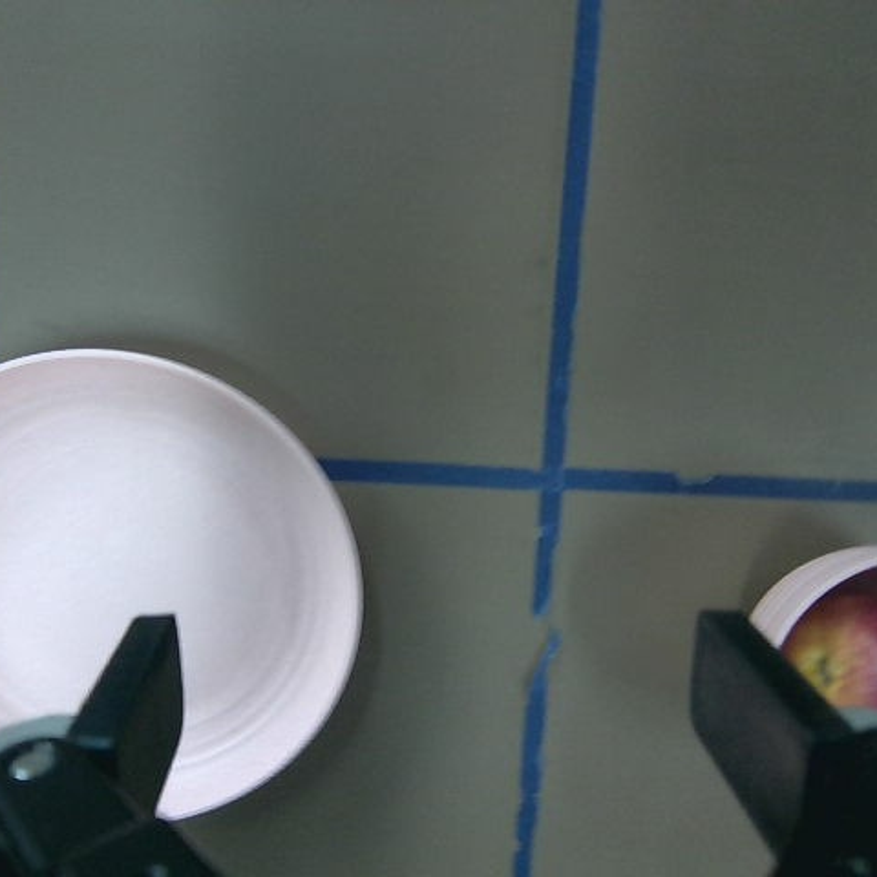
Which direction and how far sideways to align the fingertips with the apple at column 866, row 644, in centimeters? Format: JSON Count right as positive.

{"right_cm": 17.7}

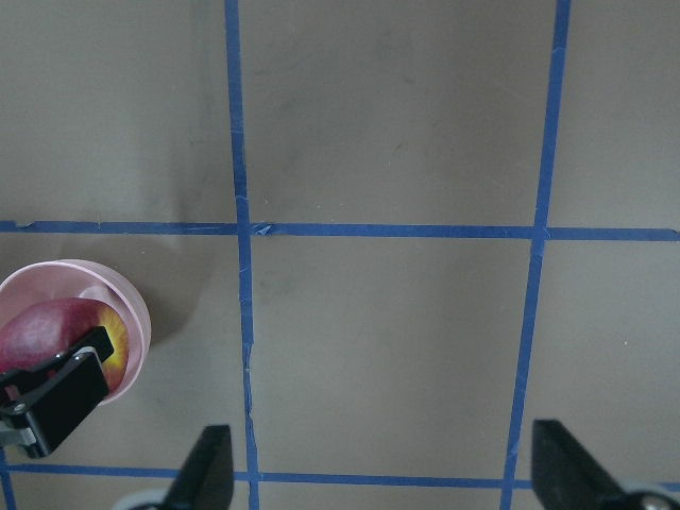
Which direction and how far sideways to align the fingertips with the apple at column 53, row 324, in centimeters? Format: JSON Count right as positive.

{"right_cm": -21.2}

